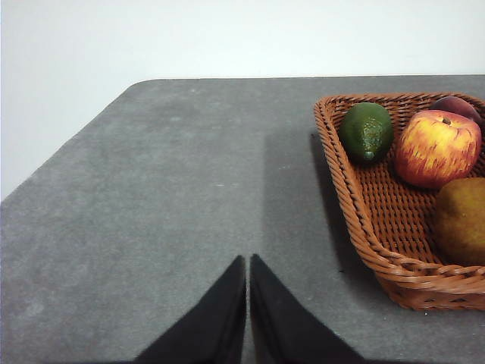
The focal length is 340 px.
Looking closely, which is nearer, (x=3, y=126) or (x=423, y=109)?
(x=423, y=109)

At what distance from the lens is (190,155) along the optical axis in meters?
0.437

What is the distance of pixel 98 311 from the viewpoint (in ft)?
0.797

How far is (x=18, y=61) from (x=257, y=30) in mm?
487

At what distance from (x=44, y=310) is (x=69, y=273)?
0.114 feet

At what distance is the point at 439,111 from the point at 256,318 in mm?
310

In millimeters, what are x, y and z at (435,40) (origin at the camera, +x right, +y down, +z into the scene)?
(360, -274, 665)

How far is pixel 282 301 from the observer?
8.8 centimetres

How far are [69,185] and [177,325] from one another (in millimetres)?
355

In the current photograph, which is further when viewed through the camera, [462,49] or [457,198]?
[462,49]

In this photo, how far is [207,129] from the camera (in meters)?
0.503

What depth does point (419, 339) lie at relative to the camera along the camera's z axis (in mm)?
220

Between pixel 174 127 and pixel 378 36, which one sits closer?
pixel 174 127

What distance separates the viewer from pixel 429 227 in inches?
11.54

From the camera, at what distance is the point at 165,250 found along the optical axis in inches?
11.52

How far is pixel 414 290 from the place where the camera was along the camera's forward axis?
0.208m

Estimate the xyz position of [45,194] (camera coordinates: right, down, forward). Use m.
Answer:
(-0.217, 0.013, 0.369)

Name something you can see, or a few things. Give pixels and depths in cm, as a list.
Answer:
- red-yellow apple [437, 147]: 30.0 cm
- brown wicker basket [356, 206]: 23.9 cm
- dark green fruit [368, 131]: 35.2 cm
- brownish-olive fruit [461, 220]: 24.0 cm
- dark plum [455, 105]: 35.9 cm
